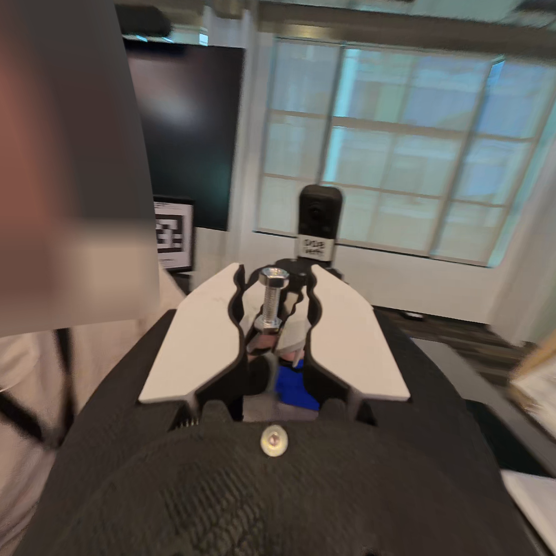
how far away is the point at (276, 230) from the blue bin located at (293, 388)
2.7 metres.

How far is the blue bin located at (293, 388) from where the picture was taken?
0.5 metres.

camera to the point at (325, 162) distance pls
2.8 metres.

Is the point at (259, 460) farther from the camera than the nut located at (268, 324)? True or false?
False.

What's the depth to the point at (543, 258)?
2.4 metres.

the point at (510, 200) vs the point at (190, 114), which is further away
The point at (510, 200).

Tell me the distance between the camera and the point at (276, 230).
3.0 metres.

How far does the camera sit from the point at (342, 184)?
2.8 metres.

